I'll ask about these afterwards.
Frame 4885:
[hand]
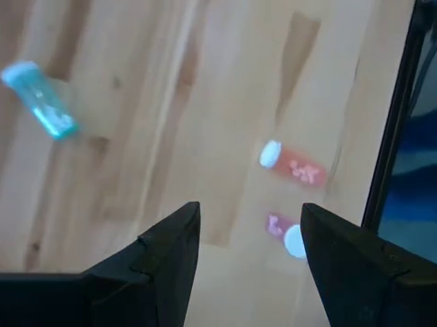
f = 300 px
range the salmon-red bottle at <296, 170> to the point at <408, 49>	20cm
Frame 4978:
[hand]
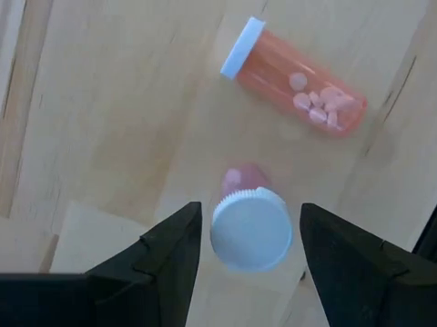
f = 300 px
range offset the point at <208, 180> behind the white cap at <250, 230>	7cm
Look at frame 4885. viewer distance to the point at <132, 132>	28cm
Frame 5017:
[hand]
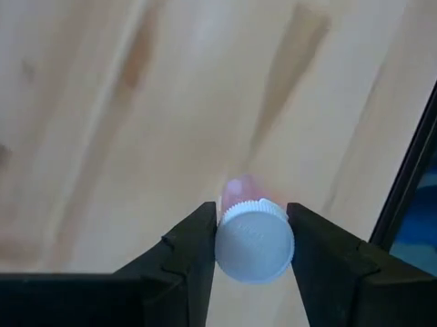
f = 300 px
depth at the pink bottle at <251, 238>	9cm
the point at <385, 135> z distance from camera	24cm
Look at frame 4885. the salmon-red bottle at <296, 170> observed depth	31cm
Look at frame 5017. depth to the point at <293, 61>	22cm
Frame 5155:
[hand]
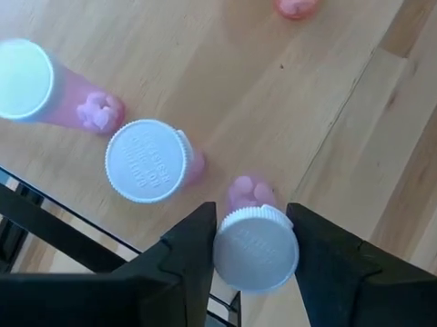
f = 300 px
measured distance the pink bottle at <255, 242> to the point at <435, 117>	29cm
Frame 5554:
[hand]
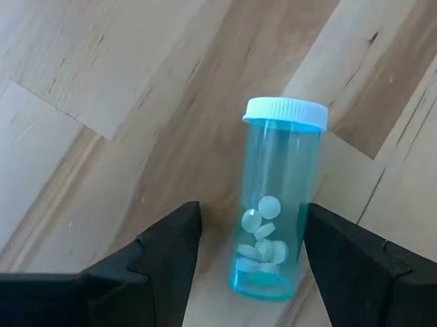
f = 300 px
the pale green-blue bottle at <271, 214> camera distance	10cm
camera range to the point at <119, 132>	11cm
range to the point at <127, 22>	11cm
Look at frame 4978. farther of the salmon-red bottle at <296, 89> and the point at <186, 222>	the salmon-red bottle at <296, 89>
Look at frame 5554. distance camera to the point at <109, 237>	11cm
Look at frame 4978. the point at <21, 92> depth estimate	15cm
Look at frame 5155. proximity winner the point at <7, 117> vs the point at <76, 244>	the point at <7, 117>
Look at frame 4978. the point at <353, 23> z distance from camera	14cm
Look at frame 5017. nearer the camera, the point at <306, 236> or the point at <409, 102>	the point at <306, 236>
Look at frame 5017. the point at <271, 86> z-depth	22cm
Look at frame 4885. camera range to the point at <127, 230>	28cm
